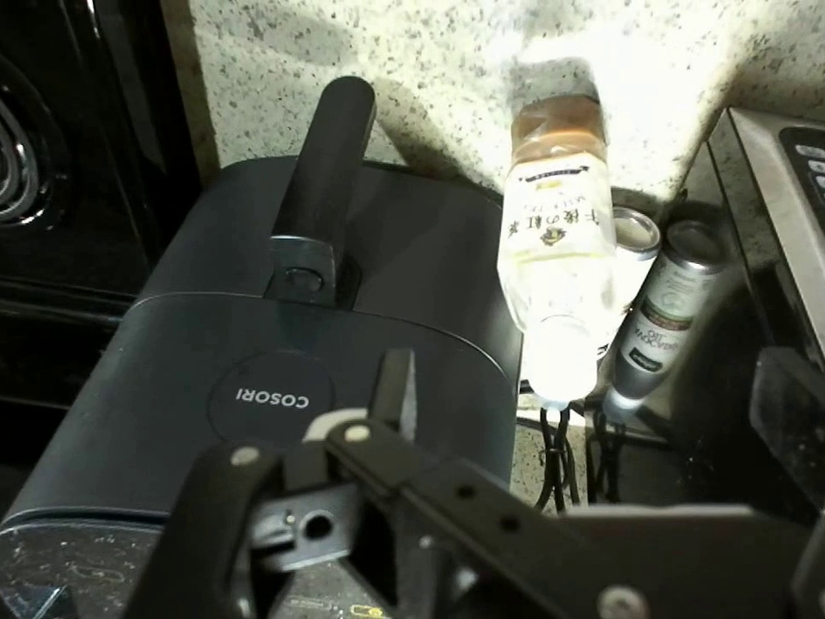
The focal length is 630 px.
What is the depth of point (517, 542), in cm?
8.1
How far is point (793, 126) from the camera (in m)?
0.360
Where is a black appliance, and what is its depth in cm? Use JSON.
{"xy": [322, 280], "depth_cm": 33.5}
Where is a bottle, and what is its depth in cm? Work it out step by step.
Position in the image: (555, 259)
Endpoints: (499, 254), (614, 249)
Span in pixels = √((614 - 499)² + (254 - 249)²) = 115 px
Actual span ≈ 5.6 cm
Distance from the camera = focal length · actual span / span in pixels = 630 · 5.6 / 115 = 30.7 cm
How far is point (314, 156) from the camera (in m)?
0.345
